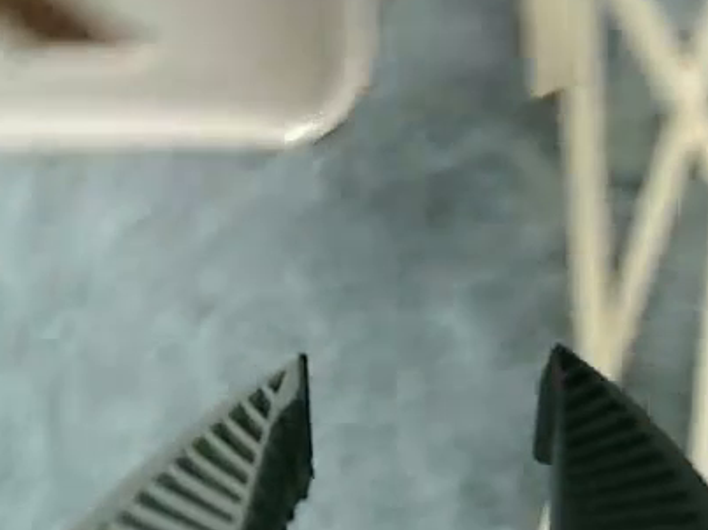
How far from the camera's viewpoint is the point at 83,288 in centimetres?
17.8

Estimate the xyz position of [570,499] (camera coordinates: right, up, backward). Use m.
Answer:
(0.026, -0.028, -0.094)

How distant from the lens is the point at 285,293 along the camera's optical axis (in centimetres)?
17.4

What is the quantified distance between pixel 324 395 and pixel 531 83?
0.262 feet

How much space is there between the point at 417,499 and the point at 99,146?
10.3cm

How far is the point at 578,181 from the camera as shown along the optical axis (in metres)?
0.165

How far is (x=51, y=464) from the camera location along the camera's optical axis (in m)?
0.183

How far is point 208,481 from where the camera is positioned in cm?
9.8

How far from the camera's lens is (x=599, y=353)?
16.9 centimetres

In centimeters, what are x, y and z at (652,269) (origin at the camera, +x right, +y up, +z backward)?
(6.3, -0.1, -16.5)

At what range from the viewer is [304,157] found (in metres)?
0.170

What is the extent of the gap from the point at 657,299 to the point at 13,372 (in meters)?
0.142

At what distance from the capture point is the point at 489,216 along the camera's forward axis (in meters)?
0.168

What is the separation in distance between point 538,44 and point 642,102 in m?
0.024

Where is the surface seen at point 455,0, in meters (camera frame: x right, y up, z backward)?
(0.021, 0.054, -0.163)

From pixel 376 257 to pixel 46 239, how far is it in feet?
0.234

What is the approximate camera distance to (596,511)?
9.3cm

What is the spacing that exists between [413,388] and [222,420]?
70 mm
